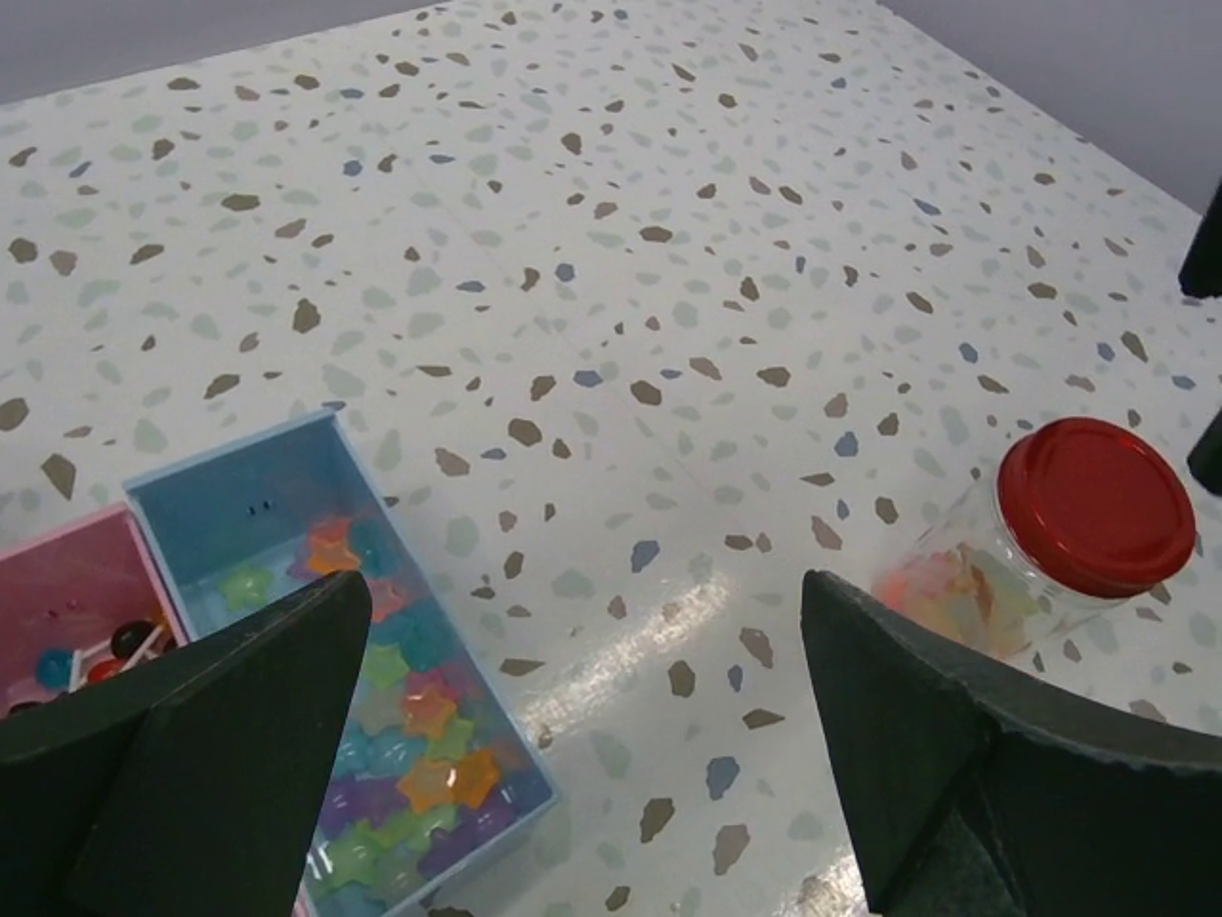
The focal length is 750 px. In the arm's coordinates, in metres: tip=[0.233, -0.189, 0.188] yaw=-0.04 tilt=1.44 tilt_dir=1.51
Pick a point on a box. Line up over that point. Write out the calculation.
Box: at (83, 581)
Going straight down, the gripper lands at: (547, 776)
Offset right in the picture ≈ -0.170 m
Offset up in the picture ≈ 0.051 m
Picture right, in the arm's axes = (cos(yaw), sin(yaw)) = (cos(-0.04), sin(-0.04)) = (0.999, -0.040)
Picture up, in the arm's axes = (-sin(yaw), cos(yaw)) = (0.040, 0.999)
Move = offset right · picture right + offset up · picture up = -0.170 · (0.999, -0.040) + 0.051 · (0.040, 0.999) = (-0.168, 0.058) m
Goal = tip + move = (0.233, -0.189) + (-0.168, 0.058) = (0.065, -0.131) m
Distance to move = √((-0.168)² + 0.058²) = 0.178 m
Already lined up (within 0.02 m)? 0.178 ≥ 0.02, so no
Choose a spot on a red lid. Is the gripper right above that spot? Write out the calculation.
Red lid: at (1096, 507)
Going straight down, the gripper lands at: (547, 776)
Offset right in the picture ≈ 0.175 m
Offset up in the picture ≈ 0.062 m
Picture right, in the arm's axes = (cos(yaw), sin(yaw)) = (cos(-0.04), sin(-0.04)) = (0.999, -0.040)
Picture up, in the arm's axes = (-sin(yaw), cos(yaw)) = (0.040, 0.999)
Move = offset right · picture right + offset up · picture up = 0.175 · (0.999, -0.040) + 0.062 · (0.040, 0.999) = (0.177, 0.055) m
Goal = tip + move = (0.233, -0.189) + (0.177, 0.055) = (0.410, -0.134) m
Distance to move = √(0.177² + 0.055²) = 0.185 m
Lined up (within 0.02 m)? 0.185 ≥ 0.02, so no
